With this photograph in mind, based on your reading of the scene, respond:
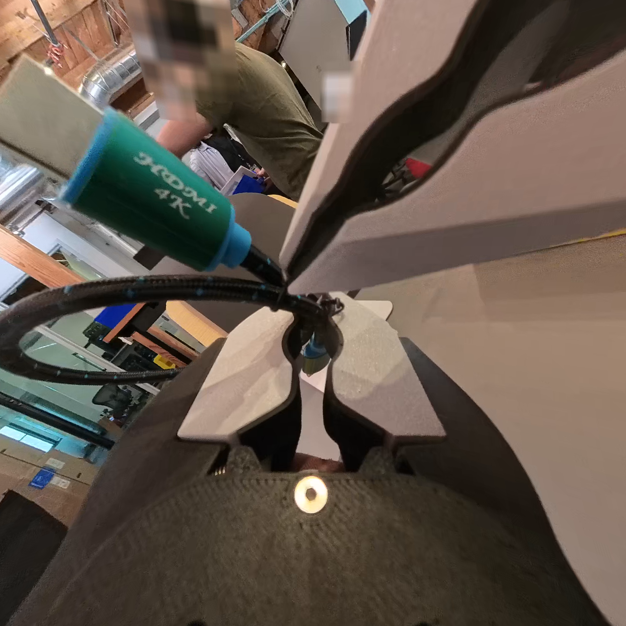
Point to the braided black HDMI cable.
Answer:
(135,291)

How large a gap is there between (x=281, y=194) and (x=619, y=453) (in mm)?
1696

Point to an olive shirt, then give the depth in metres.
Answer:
(271, 118), 0.953 metres

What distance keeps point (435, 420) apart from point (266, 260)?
0.199 ft

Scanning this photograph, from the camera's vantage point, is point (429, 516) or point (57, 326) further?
point (57, 326)

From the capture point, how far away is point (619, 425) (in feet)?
0.691

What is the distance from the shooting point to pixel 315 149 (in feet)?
3.390

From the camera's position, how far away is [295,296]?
85mm

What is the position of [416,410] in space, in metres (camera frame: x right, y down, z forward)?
(0.027, 0.026, 0.068)

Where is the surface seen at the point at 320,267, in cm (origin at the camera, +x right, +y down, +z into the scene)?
(0.2, -1.1, 6.1)

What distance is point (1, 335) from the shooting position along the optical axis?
0.061 meters

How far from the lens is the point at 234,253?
0.204 ft

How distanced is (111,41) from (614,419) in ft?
17.137

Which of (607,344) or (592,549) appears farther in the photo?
(607,344)

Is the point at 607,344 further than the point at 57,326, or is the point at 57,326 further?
the point at 57,326

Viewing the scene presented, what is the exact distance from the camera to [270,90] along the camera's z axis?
0.925 m

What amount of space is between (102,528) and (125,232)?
5.5 centimetres

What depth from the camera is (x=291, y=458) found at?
0.448 feet

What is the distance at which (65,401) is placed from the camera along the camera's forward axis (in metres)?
4.274
